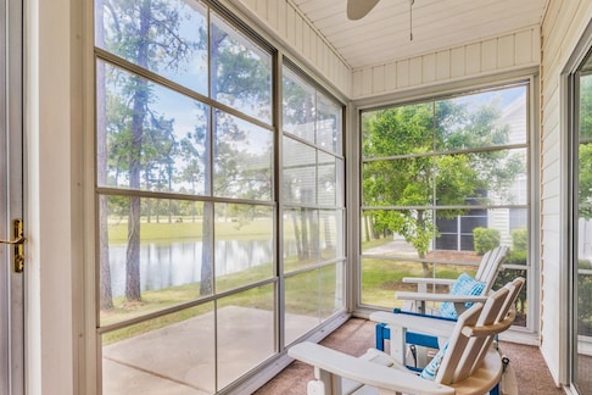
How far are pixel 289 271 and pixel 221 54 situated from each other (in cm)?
173

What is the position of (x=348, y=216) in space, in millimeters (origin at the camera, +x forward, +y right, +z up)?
(3962, 637, -239)

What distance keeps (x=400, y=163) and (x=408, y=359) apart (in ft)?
7.18

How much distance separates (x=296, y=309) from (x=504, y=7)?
3.08 metres

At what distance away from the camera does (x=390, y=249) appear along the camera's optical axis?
3.81 metres

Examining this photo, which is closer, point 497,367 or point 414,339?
point 497,367

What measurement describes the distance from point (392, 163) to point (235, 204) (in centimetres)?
225

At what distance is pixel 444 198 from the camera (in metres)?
3.49

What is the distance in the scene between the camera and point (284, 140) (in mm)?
2853

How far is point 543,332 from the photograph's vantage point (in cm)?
277

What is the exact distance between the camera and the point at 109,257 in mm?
1463

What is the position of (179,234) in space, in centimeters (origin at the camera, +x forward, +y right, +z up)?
(179, -63, -21)

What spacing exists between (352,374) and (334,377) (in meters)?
0.16

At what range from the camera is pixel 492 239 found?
328cm

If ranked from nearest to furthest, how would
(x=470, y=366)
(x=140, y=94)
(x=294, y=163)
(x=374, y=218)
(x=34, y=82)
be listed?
(x=470, y=366), (x=34, y=82), (x=140, y=94), (x=294, y=163), (x=374, y=218)

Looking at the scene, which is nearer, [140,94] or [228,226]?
[140,94]

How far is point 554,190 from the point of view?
96.4 inches

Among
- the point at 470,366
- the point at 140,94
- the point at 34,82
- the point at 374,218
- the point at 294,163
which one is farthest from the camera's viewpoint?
the point at 374,218

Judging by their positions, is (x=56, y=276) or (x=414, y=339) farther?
(x=414, y=339)

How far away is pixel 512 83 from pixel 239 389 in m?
3.62

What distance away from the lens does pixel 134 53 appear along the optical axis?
163 cm

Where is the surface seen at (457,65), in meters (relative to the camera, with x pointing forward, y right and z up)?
(3.44, 1.63, 1.32)

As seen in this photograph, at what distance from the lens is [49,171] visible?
1297mm
